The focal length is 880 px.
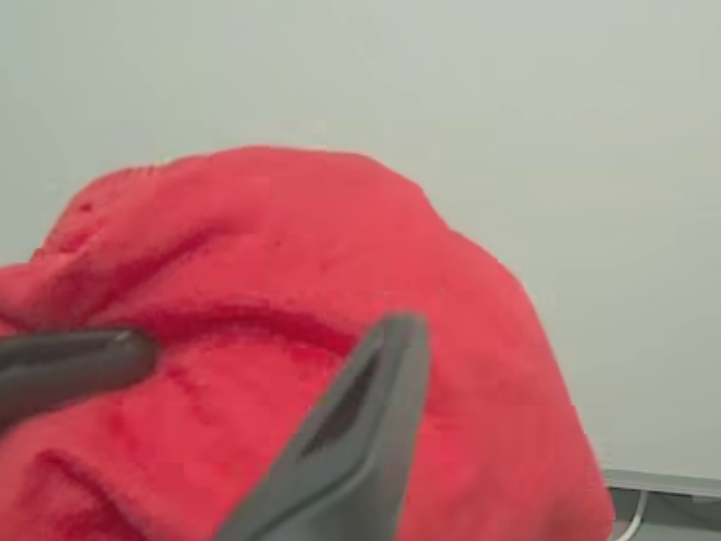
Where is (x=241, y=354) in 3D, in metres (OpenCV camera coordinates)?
(-0.020, 0.015, 0.164)

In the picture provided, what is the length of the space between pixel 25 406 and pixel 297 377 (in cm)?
4.2

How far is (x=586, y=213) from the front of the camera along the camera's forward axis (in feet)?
2.171

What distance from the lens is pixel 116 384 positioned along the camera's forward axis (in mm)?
164

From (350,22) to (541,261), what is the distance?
0.229m

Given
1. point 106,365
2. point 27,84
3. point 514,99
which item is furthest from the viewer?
point 27,84

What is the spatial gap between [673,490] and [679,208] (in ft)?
0.917

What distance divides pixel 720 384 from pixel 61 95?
0.595 meters

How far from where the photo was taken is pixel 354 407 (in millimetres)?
95

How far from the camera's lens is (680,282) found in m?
0.654

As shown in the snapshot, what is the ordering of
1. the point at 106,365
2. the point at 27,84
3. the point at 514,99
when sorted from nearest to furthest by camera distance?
the point at 106,365
the point at 514,99
the point at 27,84

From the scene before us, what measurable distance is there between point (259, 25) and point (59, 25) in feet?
0.571

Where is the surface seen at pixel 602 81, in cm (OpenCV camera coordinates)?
(16.9, -13.7, 61.0)

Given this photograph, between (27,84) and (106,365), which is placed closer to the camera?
(106,365)

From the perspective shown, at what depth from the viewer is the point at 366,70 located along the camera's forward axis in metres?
0.684

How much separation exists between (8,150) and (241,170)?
29.09 inches

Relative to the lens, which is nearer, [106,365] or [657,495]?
[106,365]

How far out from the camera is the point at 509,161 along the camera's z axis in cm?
66.9

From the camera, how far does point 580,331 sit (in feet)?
2.329

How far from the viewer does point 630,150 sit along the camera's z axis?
624 millimetres

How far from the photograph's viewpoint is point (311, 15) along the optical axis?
682 mm

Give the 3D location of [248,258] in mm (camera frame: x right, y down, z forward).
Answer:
(-19, -2, 170)
